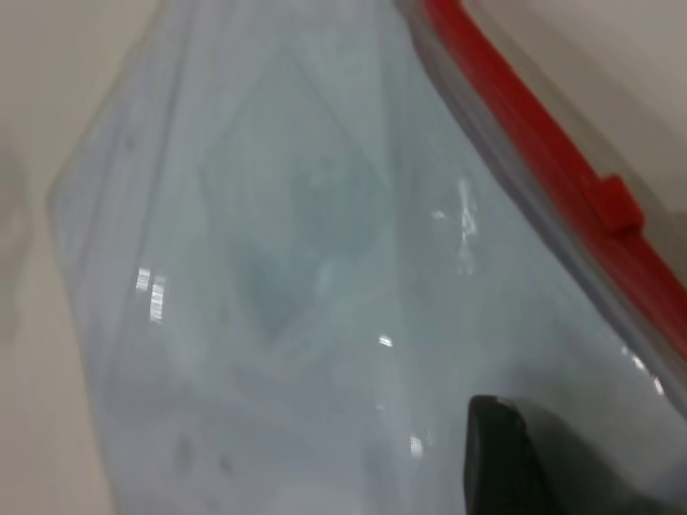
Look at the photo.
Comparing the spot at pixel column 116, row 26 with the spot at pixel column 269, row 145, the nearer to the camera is the spot at pixel column 269, row 145.
